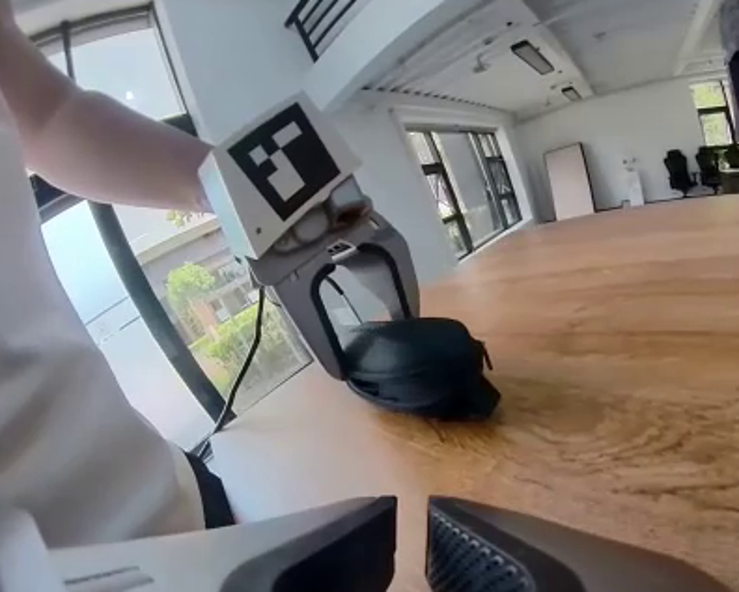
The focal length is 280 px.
How far away from the viewer does pixel (489,563) sit, in inches? Format: JSON -> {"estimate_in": 1.8}
Of pixel (224,348) and the case seen at (413,363), which lies nearer to the camera? Format: JSON -> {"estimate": "case seen at (413,363)"}
how far is pixel (232,146) from the case seen at (413,363) in real life
(Unit: inches) Format: JSON -> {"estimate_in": 6.6}
How far back from the lens is pixel (428,273), in inches? Format: JSON -> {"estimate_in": 136.8}
Please determine how far apart pixel (579,234) and pixel (428,273) are. (Unit: inches) Format: JSON -> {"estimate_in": 118.2}
How much farther from the viewer is pixel (579,234) than pixel (452,570), in inches? Format: JSON -> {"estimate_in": 17.1}
What depth would a depth sensor at the camera report for pixel (232,146), in inches? Format: JSON -> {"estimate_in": 6.0}
